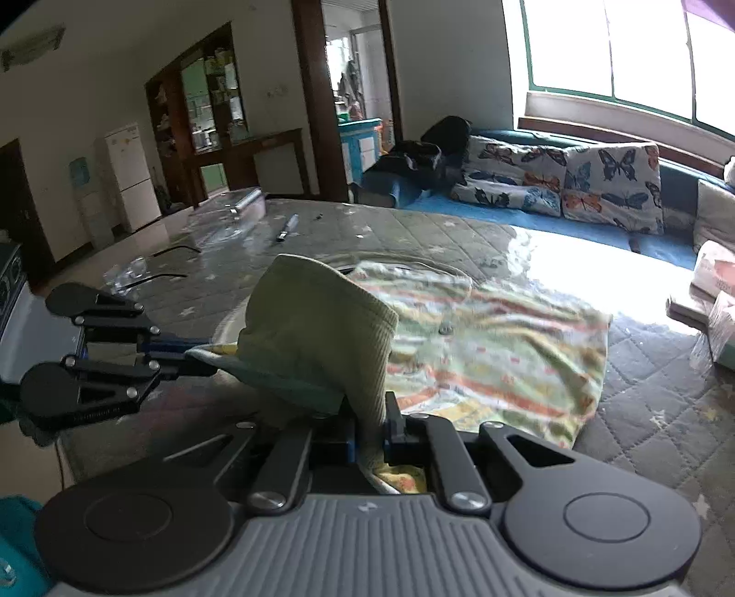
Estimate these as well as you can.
What's the distance from my viewpoint to pixel [466, 199] (metres)? Round it. Leave out the unit. Answer: 1.7
For pixel [254, 98] and pixel [265, 384], whose distance to the camera is larger? Answer: pixel [254, 98]
I need the actual distance from pixel [466, 199] to pixel [525, 82], not the on-screen one. In metres, please. Round it. Leave out the unit. Answer: 1.3
What is the range offset of pixel [123, 122] behind pixel [525, 82] (metres)? Round it. Leave out the unit. Answer: 1.3
What distance is pixel [594, 97] from the camera at (metres)? Round it. Leave out the unit. Answer: 1.7
how far away is pixel [414, 119] from the camera in this shot
In metres, please. Round it. Leave out the unit. Answer: 2.0
